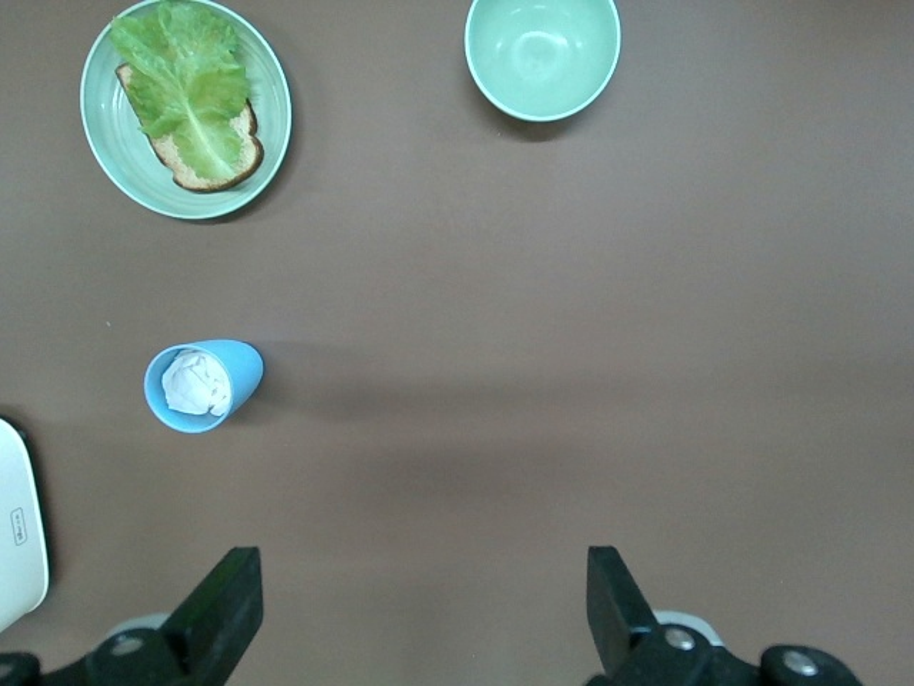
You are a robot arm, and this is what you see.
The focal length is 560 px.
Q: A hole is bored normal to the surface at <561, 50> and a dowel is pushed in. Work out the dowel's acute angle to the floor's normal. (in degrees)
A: approx. 10°
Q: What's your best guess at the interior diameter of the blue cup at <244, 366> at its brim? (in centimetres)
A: approx. 7.2 cm
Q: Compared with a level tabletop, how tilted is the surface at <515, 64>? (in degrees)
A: approx. 10°
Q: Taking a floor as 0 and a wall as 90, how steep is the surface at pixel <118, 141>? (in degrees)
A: approx. 17°
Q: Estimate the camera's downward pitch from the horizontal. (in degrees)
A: approx. 81°
